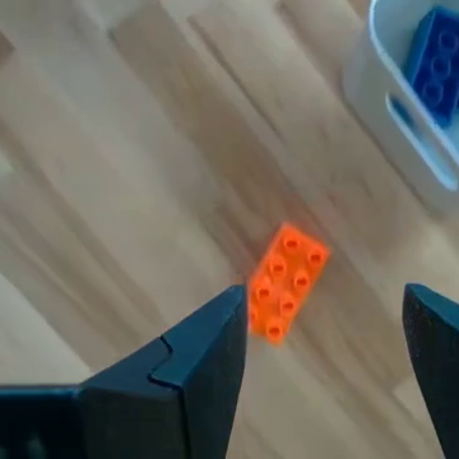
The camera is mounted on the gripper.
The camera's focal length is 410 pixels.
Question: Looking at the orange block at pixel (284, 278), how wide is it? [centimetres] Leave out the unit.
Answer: 3.2

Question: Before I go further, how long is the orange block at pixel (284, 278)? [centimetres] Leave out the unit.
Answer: 6.4

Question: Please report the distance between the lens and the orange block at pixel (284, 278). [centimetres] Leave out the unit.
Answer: 23.9

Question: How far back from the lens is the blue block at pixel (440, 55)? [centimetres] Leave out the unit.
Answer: 24.9

